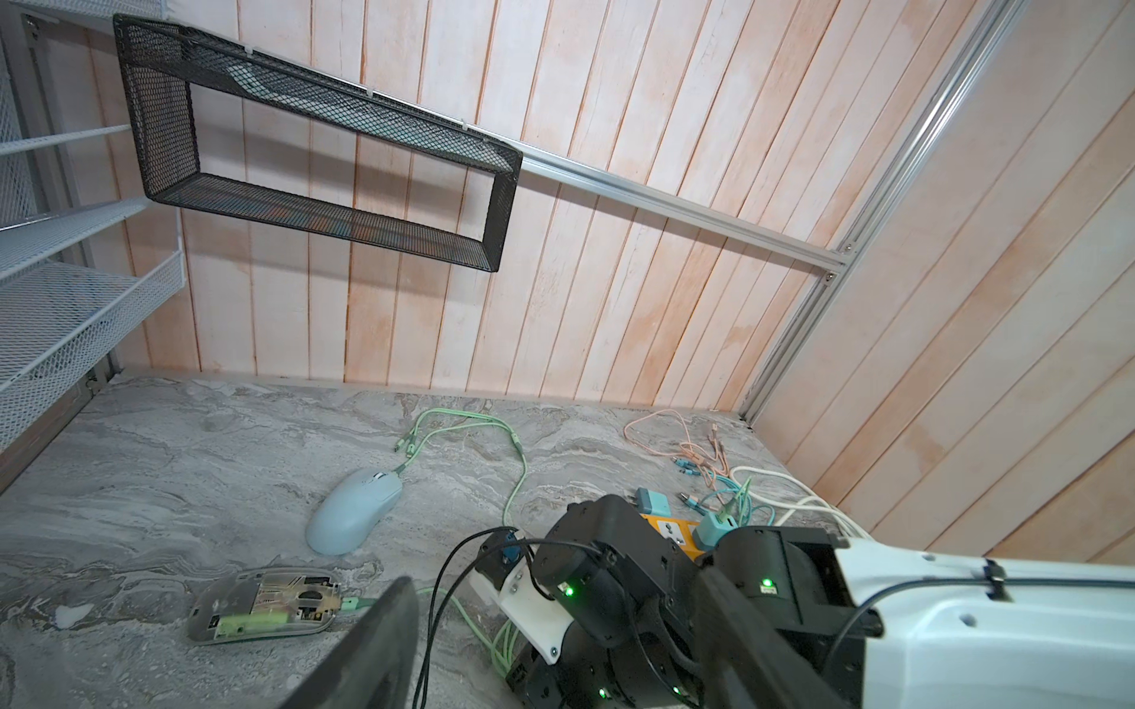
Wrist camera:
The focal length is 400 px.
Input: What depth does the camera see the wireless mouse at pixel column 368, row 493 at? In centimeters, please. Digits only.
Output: 43.7
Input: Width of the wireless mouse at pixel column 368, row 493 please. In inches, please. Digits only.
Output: 2.2
